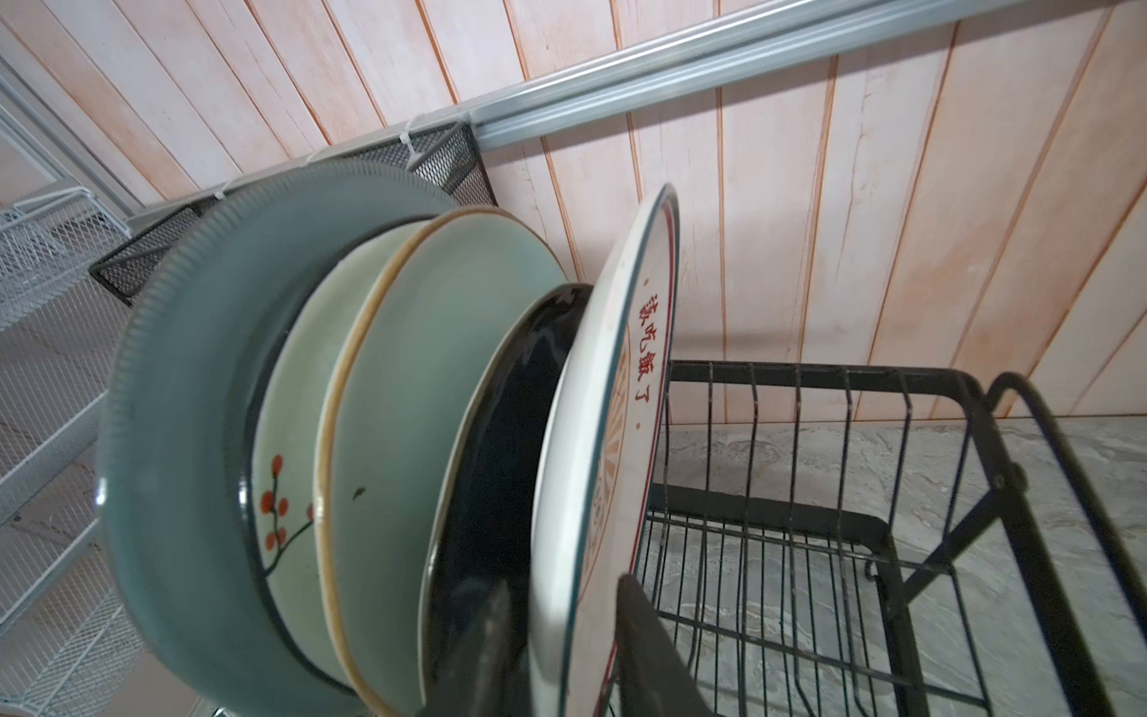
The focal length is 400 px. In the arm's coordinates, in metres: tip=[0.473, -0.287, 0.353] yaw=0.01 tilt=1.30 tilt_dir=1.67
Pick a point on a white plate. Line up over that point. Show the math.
White plate: at (595, 466)
Where the gripper would land: (558, 603)
Gap right in the picture ≈ 0.017 m
Gap up in the picture ≈ 0.012 m
Picture right, in the arm's axes = (cos(yaw), sin(yaw)) = (cos(0.01), sin(0.01)) = (1.000, 0.010)
Picture up, in the arm's axes = (-sin(yaw), cos(yaw)) = (-0.010, 1.000)
Move = gap right × picture right + gap up × picture up = 0.017 × (1.000, 0.010) + 0.012 × (-0.010, 1.000) = (0.017, 0.012) m
Goal = tip + move = (0.473, -0.287) + (0.017, 0.012) = (0.490, -0.275) m
Distance to move = √(0.017² + 0.012²) = 0.021 m
Lined up before the move (within 0.02 m)? 0.021 ≥ 0.02, so no
